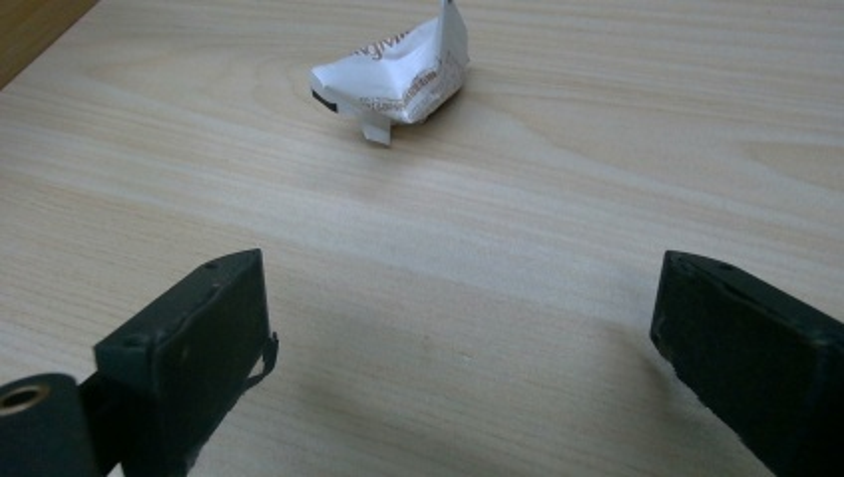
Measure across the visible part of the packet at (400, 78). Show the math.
True span ≈ 2.7 cm
Edges: (380, 41), (422, 120)
Apparent span = √((422 − 380)² + (120 − 41)²) = 89 px
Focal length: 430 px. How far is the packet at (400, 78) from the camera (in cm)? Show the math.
Distance = focal length × true span / apparent span = 430 × 2.7 / 89 = 13.0 cm
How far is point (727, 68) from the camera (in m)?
0.15
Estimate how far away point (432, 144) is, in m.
0.14
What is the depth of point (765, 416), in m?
0.06
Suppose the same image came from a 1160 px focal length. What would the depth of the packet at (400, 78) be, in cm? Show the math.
Distance = focal length × true span / apparent span = 1160 × 2.7 / 89 = 35.2 cm
